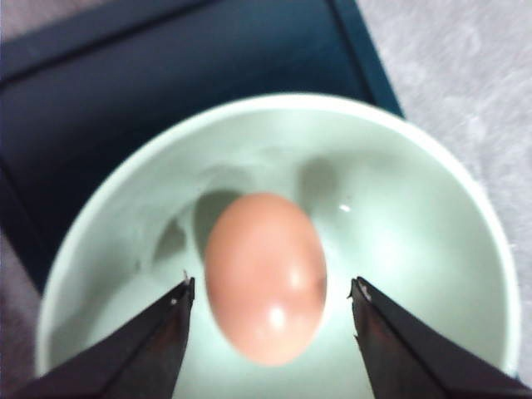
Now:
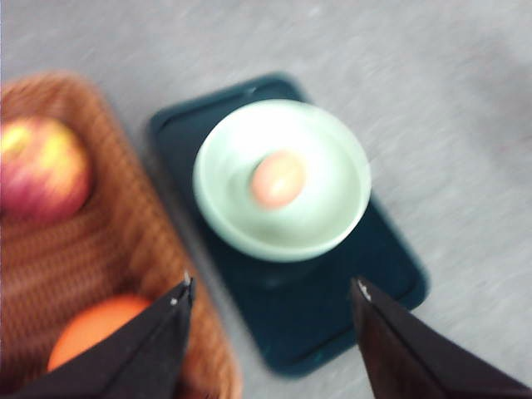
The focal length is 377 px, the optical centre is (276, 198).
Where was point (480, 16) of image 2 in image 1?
out of view
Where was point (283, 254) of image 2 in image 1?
out of view
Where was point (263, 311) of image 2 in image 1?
out of view
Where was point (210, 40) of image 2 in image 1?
out of view
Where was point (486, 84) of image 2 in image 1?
out of view
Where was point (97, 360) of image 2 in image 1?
on the gripper
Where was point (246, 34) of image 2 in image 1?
out of view
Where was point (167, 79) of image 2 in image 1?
out of view
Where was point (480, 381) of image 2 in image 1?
on the gripper
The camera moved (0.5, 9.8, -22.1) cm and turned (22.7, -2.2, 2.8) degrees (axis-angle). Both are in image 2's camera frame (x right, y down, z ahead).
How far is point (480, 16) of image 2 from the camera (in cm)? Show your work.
Same point in image 1: out of view, so can't triangulate
Estimated depth ~ 50.4 cm
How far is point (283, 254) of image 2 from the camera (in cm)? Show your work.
Same point in image 1: out of view, so can't triangulate
Estimated depth ~ 27.9 cm
